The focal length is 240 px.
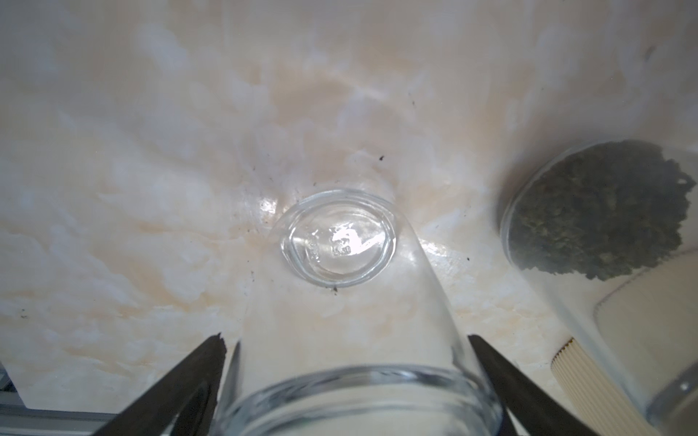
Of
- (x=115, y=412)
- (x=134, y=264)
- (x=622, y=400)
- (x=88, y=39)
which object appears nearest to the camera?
(x=88, y=39)

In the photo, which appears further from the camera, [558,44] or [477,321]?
[477,321]

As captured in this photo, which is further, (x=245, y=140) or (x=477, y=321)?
(x=477, y=321)

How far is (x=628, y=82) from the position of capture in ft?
0.378

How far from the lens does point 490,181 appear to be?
0.447 ft

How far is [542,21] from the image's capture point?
0.100 meters

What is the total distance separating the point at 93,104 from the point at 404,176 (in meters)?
0.142

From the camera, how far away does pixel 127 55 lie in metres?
0.095

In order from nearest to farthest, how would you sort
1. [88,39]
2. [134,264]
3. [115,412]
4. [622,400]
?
[88,39], [134,264], [622,400], [115,412]

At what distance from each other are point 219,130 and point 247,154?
0.050ft

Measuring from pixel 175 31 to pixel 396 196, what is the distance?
0.117 m

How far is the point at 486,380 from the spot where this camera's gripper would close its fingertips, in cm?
4.9

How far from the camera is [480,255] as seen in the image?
16.3cm

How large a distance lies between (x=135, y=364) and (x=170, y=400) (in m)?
0.186

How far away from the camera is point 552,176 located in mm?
120

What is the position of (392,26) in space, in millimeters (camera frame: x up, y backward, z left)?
(69, -97, -19)

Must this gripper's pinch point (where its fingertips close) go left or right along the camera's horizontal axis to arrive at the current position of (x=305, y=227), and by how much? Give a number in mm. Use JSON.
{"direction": "left", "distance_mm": 23}

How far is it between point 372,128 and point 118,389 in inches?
11.45

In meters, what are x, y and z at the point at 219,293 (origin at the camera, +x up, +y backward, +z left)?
(-0.050, -0.162, 0.084)

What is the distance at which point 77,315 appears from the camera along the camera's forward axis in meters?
0.162

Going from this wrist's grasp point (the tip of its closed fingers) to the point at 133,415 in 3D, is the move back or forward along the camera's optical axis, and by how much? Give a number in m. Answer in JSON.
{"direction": "back", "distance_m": 0.036}

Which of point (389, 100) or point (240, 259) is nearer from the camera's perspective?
point (389, 100)

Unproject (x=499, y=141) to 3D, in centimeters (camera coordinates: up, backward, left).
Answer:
(3.4, -12.5, -7.9)

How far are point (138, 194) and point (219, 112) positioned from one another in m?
0.061

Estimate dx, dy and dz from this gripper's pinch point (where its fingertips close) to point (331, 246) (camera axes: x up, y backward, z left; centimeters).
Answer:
(3.2, -5.0, 0.8)

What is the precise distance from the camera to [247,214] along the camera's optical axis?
13.4 cm

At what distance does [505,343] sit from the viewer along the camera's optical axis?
0.721ft
